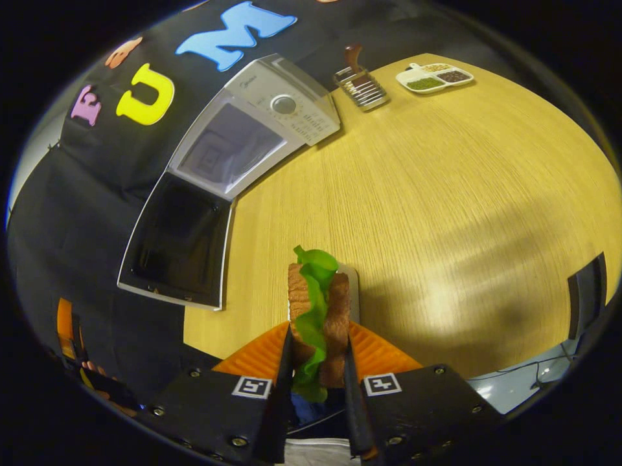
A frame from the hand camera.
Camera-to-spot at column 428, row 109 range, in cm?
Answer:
That's 24.9 cm.
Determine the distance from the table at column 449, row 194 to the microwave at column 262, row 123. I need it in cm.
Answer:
I get 36.2 cm.
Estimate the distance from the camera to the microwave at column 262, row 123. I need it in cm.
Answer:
About 35.4 cm from the camera.
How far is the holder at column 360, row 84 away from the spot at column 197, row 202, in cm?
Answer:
About 49.5 cm apart.
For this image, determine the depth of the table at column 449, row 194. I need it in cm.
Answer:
I'd estimate 19.2 cm.
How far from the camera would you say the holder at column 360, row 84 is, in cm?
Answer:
It's 29.3 cm away.
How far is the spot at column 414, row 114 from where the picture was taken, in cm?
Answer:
26.7 cm from the camera.
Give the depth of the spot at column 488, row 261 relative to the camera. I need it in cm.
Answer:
Depth: 14.0 cm.
